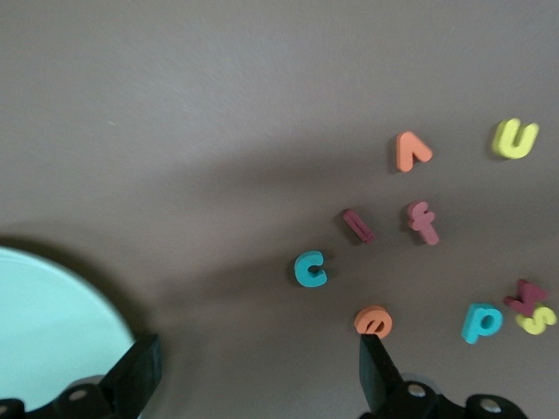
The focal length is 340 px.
Measured in 3D, the distance from the surface at (321, 41) to the surface at (474, 209) is 15.7 centimetres.
Measured in 3D, the distance from the surface at (436, 56) to the green plate at pixel (52, 324) is 31.0 centimetres.
Measured in 3D, the distance from the surface at (213, 181) to the surface at (90, 151) is 7.9 centimetres.
Measured in 3D, the distance from the surface at (302, 240) to the surface at (452, 280) is 11.9 centimetres.
The green plate at pixel (52, 324) is at a depth of 22.9 centimetres.
The range from the camera to the surface at (474, 209) is 24.0 centimetres.
The distance from the camera to the surface at (302, 240) comes out to 23.6 centimetres.
